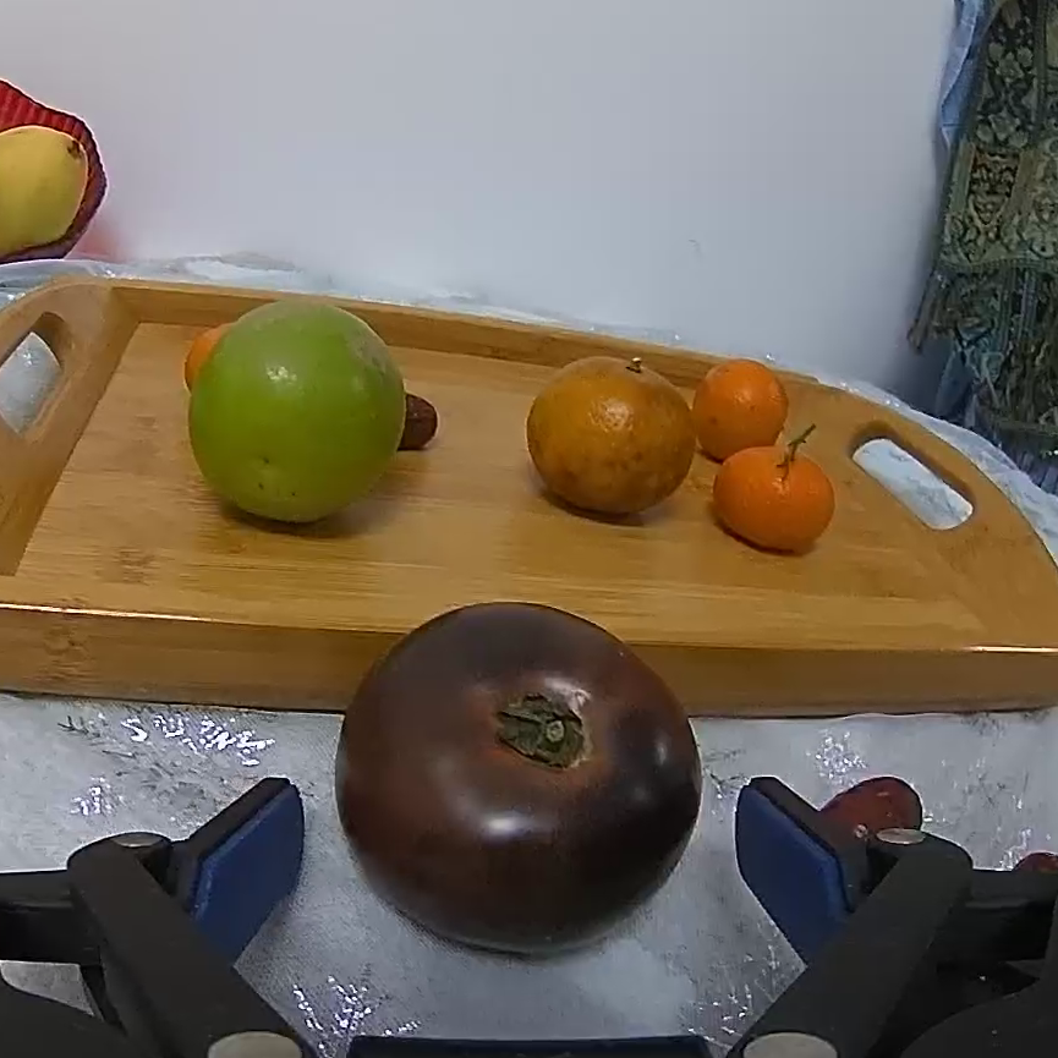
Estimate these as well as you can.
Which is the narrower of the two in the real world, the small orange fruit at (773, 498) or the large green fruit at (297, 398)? small orange fruit
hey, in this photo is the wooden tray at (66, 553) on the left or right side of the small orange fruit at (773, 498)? left
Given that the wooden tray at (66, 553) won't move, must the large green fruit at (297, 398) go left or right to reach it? left
